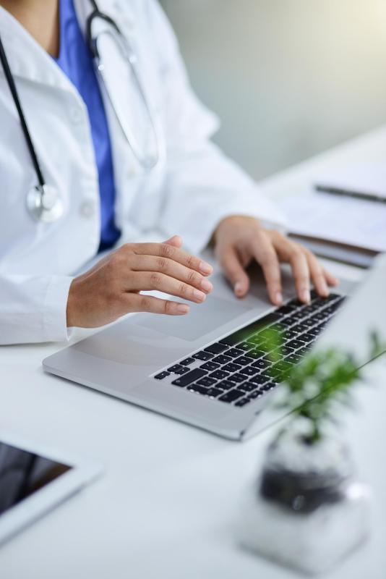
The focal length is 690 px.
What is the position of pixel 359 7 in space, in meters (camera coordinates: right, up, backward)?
(0.83, 1.41, -3.47)

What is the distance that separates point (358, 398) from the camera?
698 millimetres

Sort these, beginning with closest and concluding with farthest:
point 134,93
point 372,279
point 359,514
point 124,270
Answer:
point 359,514 < point 124,270 < point 372,279 < point 134,93

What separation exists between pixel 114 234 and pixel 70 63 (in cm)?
30

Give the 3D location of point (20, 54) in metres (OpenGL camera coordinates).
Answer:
(-0.25, 0.34, -1.02)

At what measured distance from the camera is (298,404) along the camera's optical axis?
1.73 ft

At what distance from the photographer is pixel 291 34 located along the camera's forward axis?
11.5 ft

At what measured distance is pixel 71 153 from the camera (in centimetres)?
107

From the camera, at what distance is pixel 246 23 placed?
3.45 metres

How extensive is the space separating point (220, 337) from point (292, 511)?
37 cm

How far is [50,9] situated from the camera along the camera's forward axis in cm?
112

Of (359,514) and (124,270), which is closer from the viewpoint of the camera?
(359,514)

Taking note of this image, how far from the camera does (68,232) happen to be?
108cm

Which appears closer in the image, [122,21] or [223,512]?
[223,512]

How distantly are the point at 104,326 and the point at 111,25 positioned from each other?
58cm

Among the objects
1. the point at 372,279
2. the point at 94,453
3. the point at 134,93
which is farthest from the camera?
the point at 134,93

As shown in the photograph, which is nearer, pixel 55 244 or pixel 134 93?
pixel 55 244

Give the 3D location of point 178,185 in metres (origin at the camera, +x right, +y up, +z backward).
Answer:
(-0.03, 0.20, -1.35)

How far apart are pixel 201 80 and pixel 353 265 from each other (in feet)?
8.38

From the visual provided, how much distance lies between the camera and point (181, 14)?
10.9 ft

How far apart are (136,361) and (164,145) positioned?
0.67 meters

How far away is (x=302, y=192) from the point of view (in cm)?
143

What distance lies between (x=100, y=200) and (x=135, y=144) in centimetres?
12
